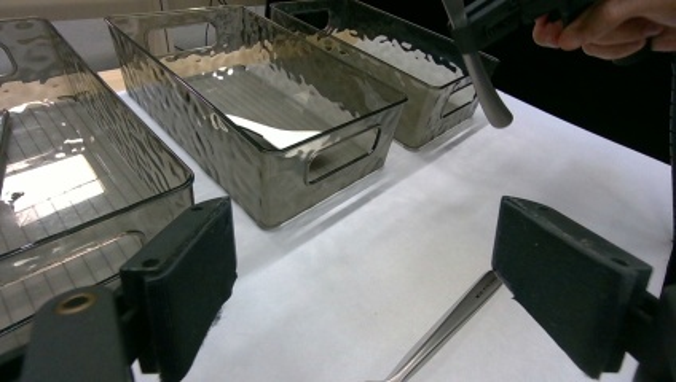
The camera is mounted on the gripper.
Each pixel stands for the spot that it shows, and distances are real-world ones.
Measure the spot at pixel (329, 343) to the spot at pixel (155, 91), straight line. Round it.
approximately 10 in

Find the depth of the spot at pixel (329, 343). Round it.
approximately 8 in

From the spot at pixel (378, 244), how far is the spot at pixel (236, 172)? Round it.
approximately 5 in

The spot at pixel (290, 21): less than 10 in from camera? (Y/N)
N

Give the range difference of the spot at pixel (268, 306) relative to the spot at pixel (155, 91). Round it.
approximately -4 in

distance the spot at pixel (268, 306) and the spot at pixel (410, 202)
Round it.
approximately 6 in

